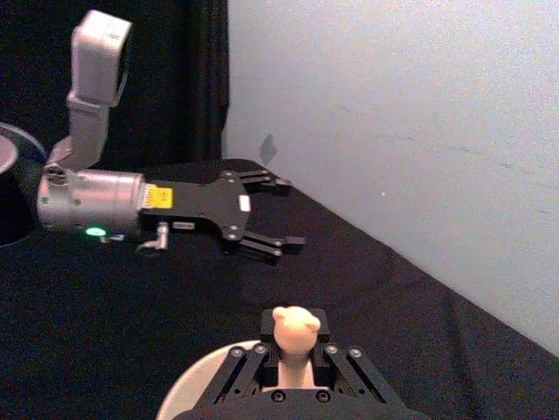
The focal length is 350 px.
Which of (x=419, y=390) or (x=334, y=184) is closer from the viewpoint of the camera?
(x=419, y=390)

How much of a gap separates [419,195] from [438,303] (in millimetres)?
149

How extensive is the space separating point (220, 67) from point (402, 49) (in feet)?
1.713

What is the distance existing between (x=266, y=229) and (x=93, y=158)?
1.089ft

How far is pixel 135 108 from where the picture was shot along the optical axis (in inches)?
33.38

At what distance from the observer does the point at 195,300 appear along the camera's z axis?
1.296 ft

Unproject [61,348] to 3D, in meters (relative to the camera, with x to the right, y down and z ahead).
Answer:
(-0.199, 0.128, 0.315)

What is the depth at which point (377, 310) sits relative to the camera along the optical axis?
0.408 meters

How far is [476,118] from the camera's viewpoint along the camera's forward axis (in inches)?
15.92

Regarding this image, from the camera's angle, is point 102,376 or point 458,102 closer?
point 102,376

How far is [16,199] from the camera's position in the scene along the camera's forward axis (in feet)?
0.881

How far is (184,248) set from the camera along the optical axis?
1.589ft

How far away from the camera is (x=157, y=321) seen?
361mm

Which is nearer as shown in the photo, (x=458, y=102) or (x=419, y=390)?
(x=419, y=390)

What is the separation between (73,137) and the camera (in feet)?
0.776

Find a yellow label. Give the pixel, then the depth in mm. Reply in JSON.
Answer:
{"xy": [158, 197], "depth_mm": 310}

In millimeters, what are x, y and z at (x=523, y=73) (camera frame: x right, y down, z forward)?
(259, -144, 358)

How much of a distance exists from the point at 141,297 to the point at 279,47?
547mm
